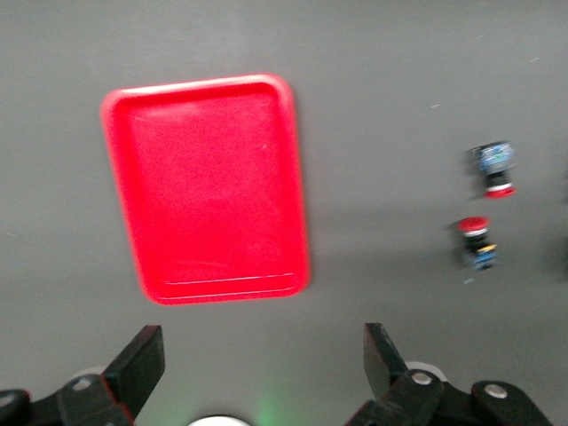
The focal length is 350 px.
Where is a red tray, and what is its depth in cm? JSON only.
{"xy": [209, 187], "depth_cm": 53.1}
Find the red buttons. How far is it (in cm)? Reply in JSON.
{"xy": [477, 242], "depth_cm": 52.5}
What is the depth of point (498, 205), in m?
0.529
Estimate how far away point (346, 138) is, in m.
0.508
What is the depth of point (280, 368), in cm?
61.6
